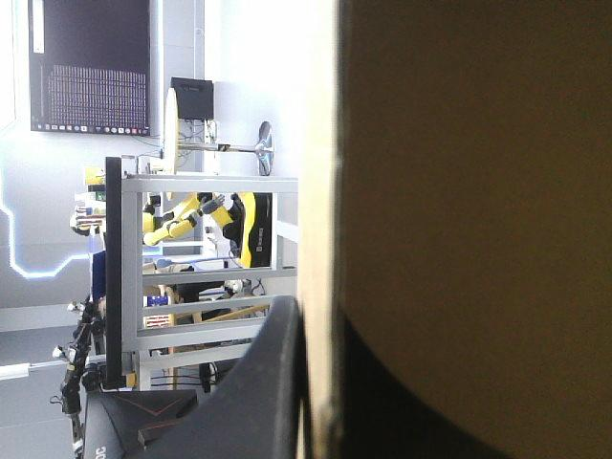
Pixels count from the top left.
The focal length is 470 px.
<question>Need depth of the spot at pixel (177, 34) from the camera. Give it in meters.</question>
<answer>4.23 metres</answer>
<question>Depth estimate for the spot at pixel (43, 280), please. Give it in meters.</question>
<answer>4.02 metres</answer>
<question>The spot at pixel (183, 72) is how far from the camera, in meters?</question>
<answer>4.28 metres</answer>
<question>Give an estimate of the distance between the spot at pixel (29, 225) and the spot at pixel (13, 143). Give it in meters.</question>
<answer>0.67 metres</answer>
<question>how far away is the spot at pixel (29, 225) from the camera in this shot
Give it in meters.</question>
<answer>3.92 metres</answer>
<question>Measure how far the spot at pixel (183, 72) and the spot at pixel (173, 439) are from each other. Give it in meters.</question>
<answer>4.52 metres</answer>
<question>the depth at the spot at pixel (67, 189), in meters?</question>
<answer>4.01 metres</answer>
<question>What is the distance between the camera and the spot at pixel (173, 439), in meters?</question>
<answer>0.06 metres</answer>
